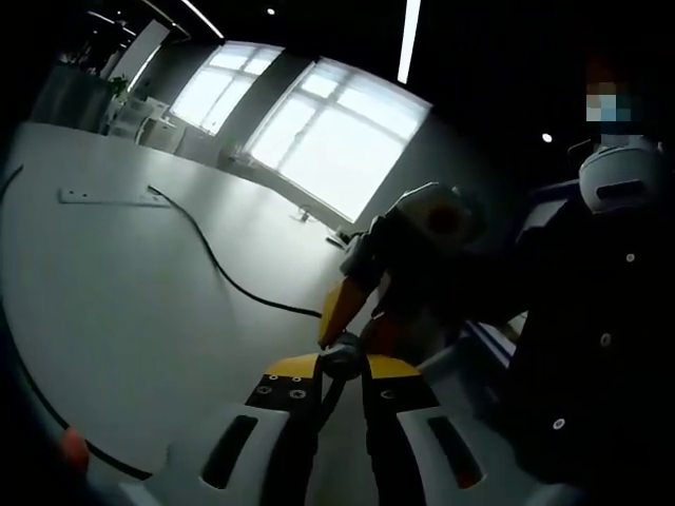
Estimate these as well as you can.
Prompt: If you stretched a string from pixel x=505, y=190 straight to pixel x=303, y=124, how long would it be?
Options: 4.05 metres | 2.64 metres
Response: 2.64 metres

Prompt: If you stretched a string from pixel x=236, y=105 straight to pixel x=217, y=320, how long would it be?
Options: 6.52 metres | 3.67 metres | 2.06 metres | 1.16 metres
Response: 3.67 metres

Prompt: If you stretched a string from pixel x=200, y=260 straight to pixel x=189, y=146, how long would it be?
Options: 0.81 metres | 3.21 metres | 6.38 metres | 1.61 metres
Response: 1.61 metres

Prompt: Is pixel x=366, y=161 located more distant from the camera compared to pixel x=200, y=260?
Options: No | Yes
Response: Yes

